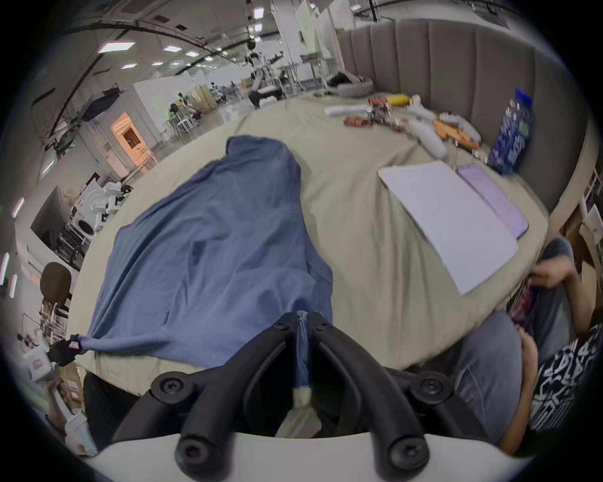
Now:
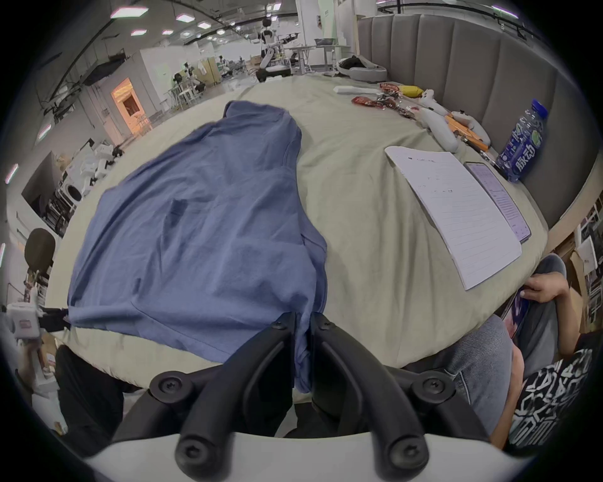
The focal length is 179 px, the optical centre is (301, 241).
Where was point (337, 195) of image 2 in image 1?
[338, 225]
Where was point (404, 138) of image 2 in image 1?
[396, 156]
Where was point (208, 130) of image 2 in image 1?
[213, 168]
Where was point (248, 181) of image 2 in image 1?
[259, 219]
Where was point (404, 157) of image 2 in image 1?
[396, 178]
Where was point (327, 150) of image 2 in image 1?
[326, 181]
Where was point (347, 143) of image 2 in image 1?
[343, 171]
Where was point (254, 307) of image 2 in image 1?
hidden
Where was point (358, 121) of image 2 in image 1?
[351, 145]
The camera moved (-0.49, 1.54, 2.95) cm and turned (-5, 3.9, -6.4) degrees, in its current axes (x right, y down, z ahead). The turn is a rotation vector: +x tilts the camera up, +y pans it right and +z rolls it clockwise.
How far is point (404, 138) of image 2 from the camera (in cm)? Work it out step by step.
In image 1: (396, 156)
Lens distortion: too large to triangulate
Estimated depth ≈ 23.0 cm
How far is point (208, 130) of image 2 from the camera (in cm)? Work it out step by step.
In image 1: (213, 168)
Lens distortion: too large to triangulate
Estimated depth ≈ 31.4 cm
